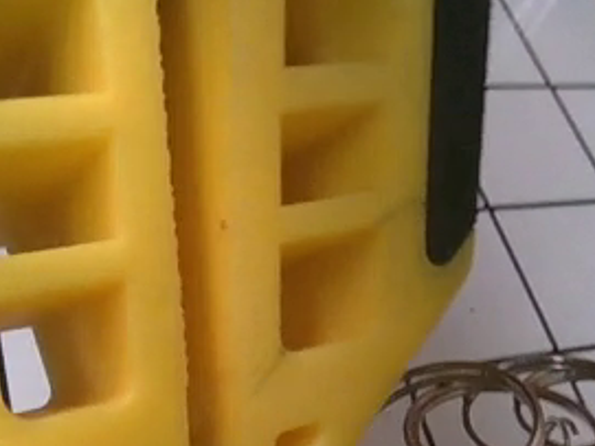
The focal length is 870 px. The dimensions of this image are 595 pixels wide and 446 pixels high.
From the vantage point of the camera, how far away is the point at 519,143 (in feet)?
1.93

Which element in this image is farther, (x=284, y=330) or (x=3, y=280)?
(x=284, y=330)

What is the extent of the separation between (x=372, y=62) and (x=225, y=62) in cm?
1.4

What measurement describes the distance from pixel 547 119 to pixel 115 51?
58.2 cm

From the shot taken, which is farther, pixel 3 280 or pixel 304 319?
pixel 304 319

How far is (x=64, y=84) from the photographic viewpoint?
6.7cm

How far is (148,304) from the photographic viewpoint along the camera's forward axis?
0.217ft

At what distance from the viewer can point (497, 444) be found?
0.44 metres

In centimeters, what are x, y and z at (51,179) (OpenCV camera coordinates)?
(-1.9, -0.3, 6.7)

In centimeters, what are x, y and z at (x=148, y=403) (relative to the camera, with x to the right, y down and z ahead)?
(-1.2, 1.4, 6.7)

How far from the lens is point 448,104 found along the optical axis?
7.8cm

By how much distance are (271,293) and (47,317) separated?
0.02 metres

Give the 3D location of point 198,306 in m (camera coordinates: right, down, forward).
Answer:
(-0.008, 0.007, 0.072)

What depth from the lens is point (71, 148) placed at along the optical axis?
0.06 metres

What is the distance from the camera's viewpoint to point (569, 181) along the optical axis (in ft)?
1.91

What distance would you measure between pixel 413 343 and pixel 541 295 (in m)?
0.45

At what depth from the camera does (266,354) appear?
7.2cm

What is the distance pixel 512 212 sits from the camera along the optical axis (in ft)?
1.80

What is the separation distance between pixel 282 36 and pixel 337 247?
0.064 feet
